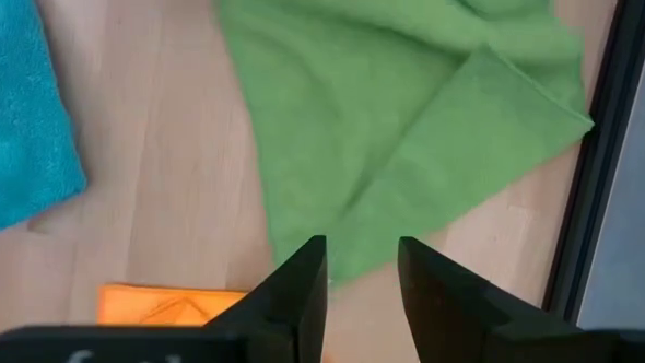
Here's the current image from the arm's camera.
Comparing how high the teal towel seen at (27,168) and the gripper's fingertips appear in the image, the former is higher.
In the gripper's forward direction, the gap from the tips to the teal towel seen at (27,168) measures 17.6 centimeters.
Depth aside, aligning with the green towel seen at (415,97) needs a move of 6.8 centimeters right and 3.0 centimeters up.
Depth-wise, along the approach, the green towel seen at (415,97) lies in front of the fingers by 21.5 centimeters.
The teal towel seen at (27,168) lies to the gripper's left.
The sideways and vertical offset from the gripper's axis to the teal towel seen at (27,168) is 24.9 centimeters left and 2.1 centimeters down.
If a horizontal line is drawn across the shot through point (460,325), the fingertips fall above it.
